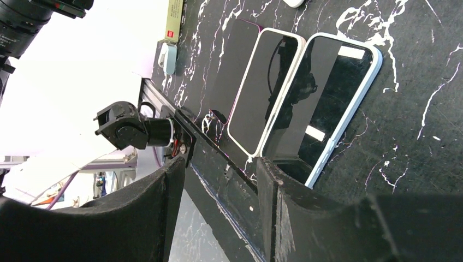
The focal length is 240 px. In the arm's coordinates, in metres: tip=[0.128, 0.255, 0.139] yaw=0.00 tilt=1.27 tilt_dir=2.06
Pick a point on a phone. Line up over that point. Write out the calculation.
Phone: pixel (339, 63)
Spot straight below the gripper: (334, 161)
Offset right in the picture ≈ 0.019 m
Offset up in the picture ≈ 0.086 m
Picture right, in the arm's axes = (cos(yaw), sin(yaw)) = (cos(0.00), sin(0.00)) = (1.000, 0.000)
Picture up, in the arm's axes = (-sin(yaw), cos(yaw)) = (0.000, 1.000)
Move = offset right × picture right + offset up × picture up = 0.019 × (1.000, 0.000) + 0.086 × (0.000, 1.000) = (0.019, 0.086) m
Target = tip + move = (0.128, 0.255) + (0.019, 0.086) = (0.147, 0.341) m
Distance to move = √(0.019² + 0.086²) = 0.088 m
Already lined up (within 0.02 m)? 0.088 ≥ 0.02, so no
